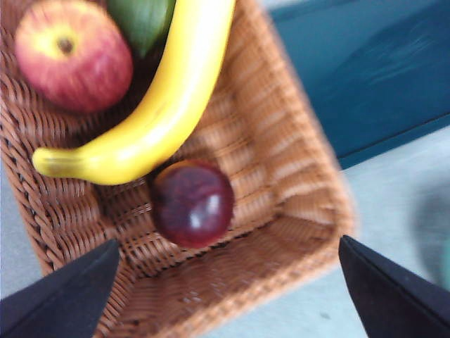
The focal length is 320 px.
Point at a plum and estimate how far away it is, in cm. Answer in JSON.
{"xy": [191, 203], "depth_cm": 19.7}
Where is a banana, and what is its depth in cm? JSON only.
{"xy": [158, 105], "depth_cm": 22.0}
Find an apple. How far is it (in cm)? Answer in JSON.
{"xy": [72, 55], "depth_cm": 19.3}
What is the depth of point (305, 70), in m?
0.29
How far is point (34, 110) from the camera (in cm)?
21.6
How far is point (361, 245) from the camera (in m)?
0.11
